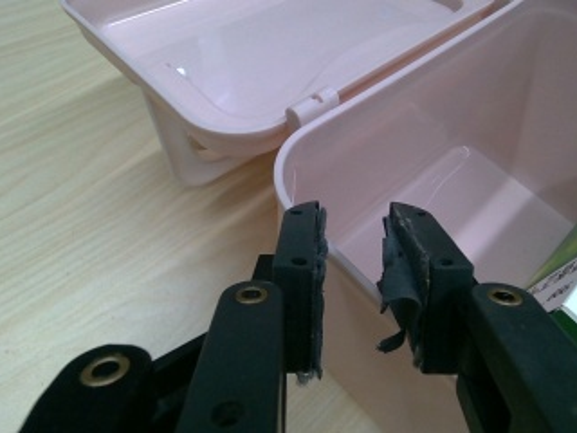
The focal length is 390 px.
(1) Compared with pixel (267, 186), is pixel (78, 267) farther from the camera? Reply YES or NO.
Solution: NO
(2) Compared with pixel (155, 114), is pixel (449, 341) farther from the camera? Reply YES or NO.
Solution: NO
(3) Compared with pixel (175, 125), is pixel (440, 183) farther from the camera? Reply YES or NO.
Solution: YES
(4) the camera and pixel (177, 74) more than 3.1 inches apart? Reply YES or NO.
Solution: YES
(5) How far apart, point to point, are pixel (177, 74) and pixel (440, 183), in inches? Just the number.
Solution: 7.8
